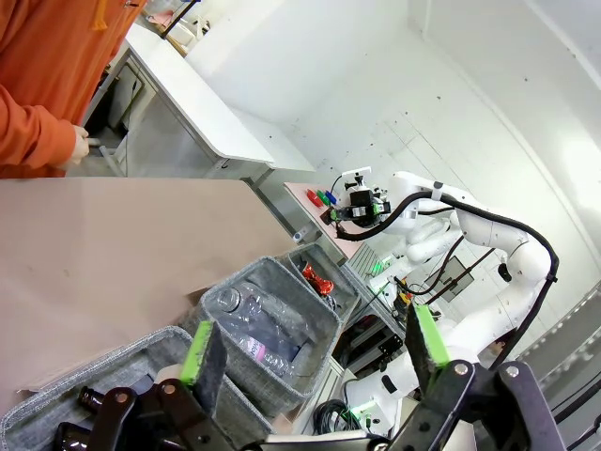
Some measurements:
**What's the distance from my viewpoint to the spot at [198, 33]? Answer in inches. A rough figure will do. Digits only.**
89

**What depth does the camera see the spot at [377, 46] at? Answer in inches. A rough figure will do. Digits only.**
126

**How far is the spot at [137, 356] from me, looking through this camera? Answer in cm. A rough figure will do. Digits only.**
39

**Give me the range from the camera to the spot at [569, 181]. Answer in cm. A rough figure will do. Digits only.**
269

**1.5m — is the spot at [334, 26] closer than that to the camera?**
no

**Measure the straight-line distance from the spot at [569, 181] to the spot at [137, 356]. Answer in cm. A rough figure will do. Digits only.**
382

